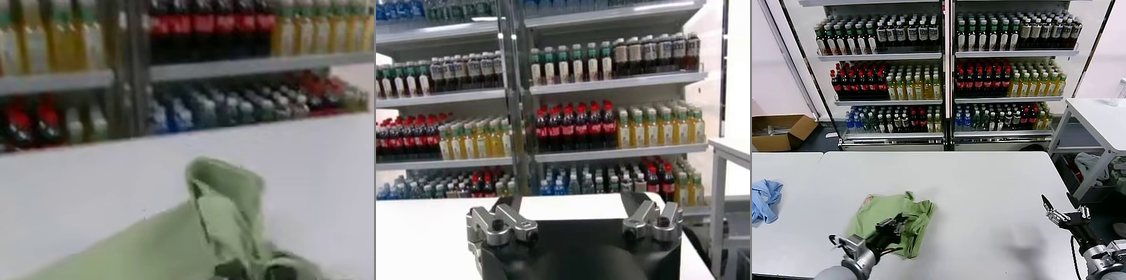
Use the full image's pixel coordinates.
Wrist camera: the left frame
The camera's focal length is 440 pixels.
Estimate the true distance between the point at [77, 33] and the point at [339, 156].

About 0.9 meters, straight-line.

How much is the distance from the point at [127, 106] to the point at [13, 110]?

Just about 0.3 meters.

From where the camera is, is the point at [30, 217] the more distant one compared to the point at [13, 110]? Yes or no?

No.

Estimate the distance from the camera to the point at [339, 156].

It's 0.6 meters away.

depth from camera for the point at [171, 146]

Looks like 0.6 meters.

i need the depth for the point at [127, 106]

Roughly 1.2 meters.

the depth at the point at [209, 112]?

It's roughly 1.4 meters from the lens.

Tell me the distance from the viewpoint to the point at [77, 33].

Approximately 1.2 meters.

